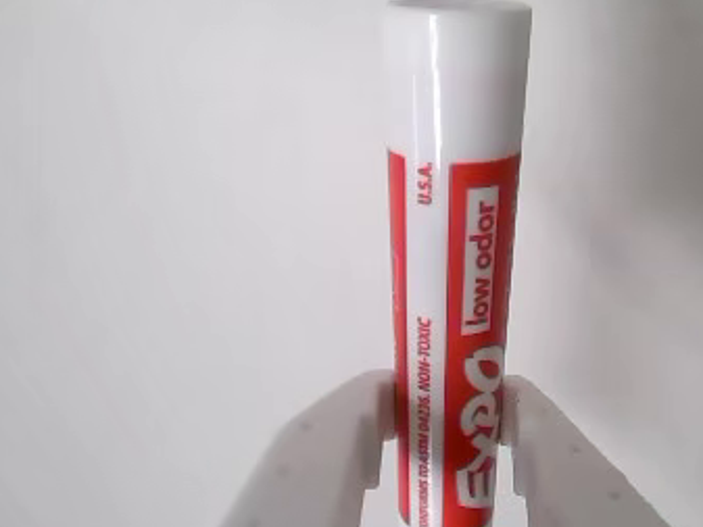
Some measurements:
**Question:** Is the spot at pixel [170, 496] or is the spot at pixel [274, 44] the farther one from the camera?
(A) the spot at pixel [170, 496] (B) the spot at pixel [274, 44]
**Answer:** (A) the spot at pixel [170, 496]

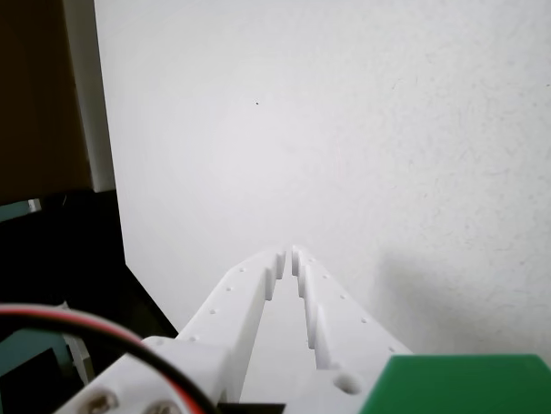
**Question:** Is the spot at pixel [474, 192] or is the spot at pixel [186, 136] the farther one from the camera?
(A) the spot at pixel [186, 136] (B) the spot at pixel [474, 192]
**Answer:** (A) the spot at pixel [186, 136]

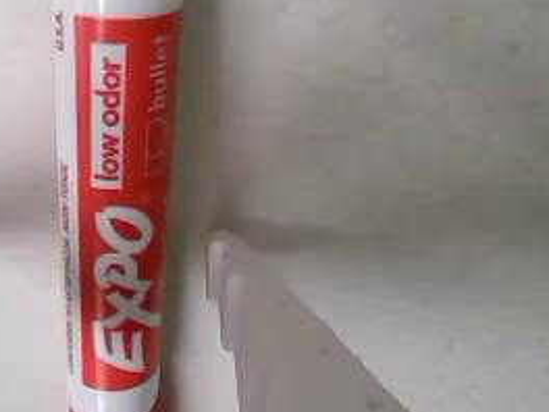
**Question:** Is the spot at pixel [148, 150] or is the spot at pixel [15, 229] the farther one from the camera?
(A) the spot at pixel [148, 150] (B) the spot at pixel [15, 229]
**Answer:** (B) the spot at pixel [15, 229]

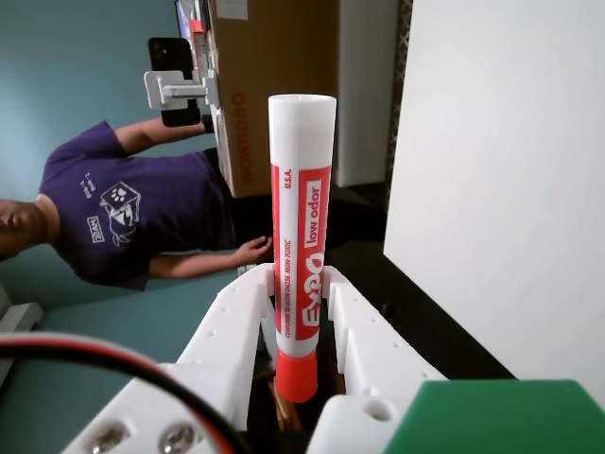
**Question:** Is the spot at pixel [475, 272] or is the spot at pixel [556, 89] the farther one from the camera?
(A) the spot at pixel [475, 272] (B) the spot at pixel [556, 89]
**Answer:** (A) the spot at pixel [475, 272]

